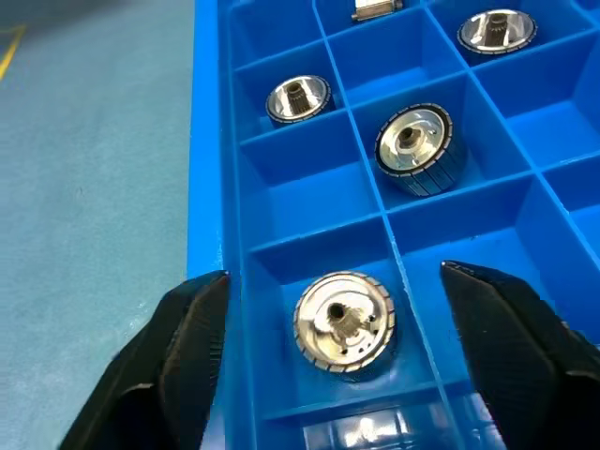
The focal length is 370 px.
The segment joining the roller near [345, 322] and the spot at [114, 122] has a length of 231 mm.
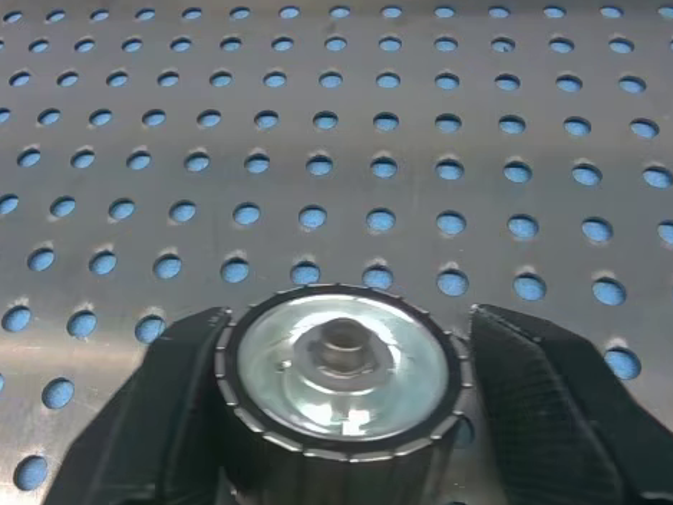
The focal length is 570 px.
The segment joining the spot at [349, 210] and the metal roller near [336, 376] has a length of 63 mm.
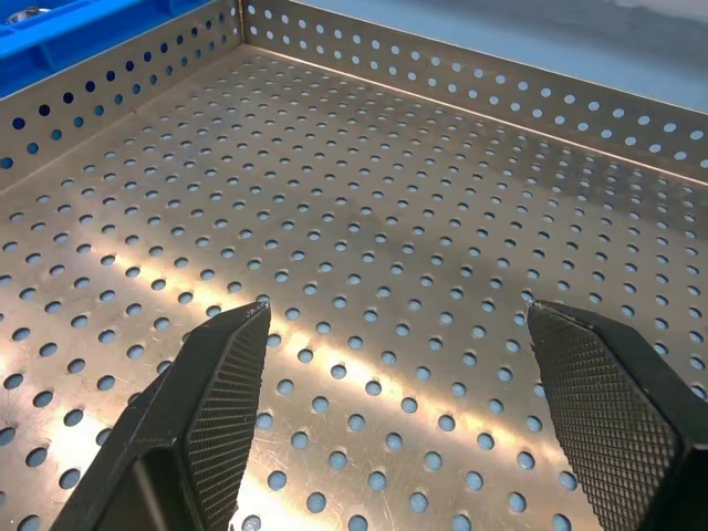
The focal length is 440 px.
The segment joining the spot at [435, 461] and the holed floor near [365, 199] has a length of 149 mm.
